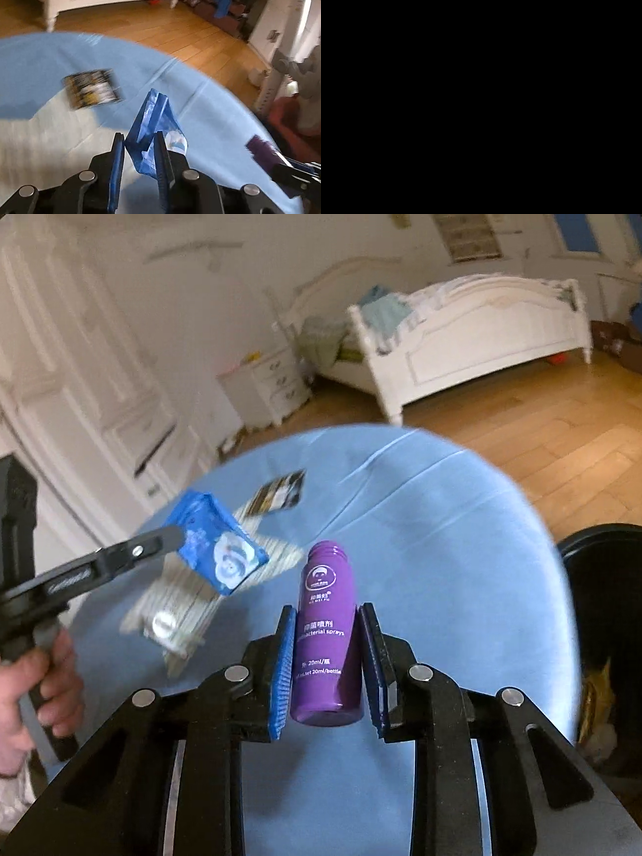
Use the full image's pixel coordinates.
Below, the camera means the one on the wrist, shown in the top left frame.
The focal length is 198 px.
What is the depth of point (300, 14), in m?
0.51
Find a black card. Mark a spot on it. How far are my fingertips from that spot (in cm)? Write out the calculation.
Where the fingertips would meet: pixel (138, 141), depth ≈ 13.1 cm
Black card: pixel (92, 89), depth ≈ 24.3 cm
Ahead = object depth - fingertip depth = 24.3 - 13.1 = 11.2 cm
Right of the fingertips ≈ -5.8 cm
Down from the fingertips ≈ -3.5 cm
Straight-line distance = sqrt(ahead^2 + right^2 + down^2) = sqrt(11.2^2 + (-5.8)^2 + (-3.5)^2) = 13.1 cm
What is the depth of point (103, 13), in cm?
182.0
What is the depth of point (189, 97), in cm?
27.8
